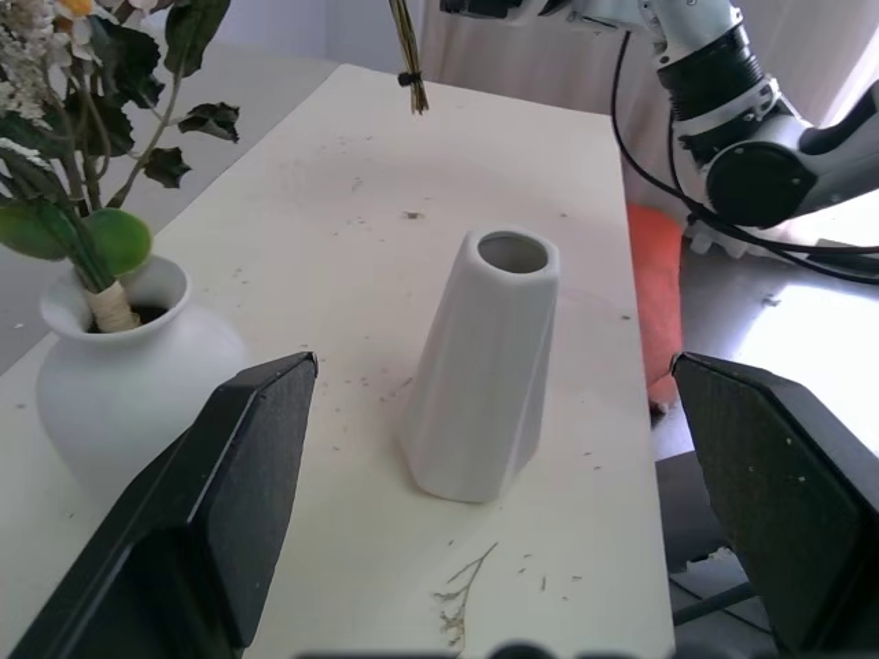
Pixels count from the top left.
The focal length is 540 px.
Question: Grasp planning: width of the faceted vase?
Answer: 5.7 cm

